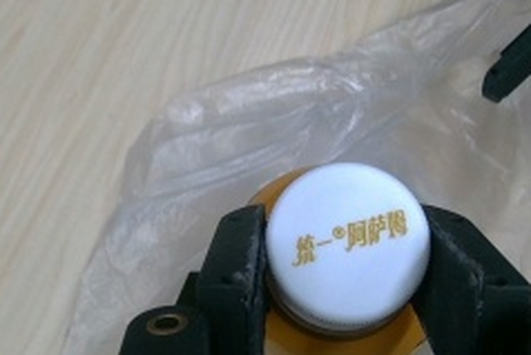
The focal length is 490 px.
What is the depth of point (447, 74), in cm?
33.0
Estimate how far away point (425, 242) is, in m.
0.092
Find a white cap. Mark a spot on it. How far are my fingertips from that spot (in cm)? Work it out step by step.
Where the fingertips would meet: at (340, 246), depth ~ 11.4 cm
White cap: at (346, 228), depth ~ 8.9 cm
Ahead = object depth - fingertip depth = 8.9 - 11.4 = -2.5 cm
Right of the fingertips ~ -0.1 cm
Down from the fingertips ~ -0.5 cm
Total distance = sqrt(ahead**2 + right**2 + down**2) = sqrt((-2.5)**2 + (-0.1)**2 + (-0.5)**2) = 2.6 cm
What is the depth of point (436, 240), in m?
0.091
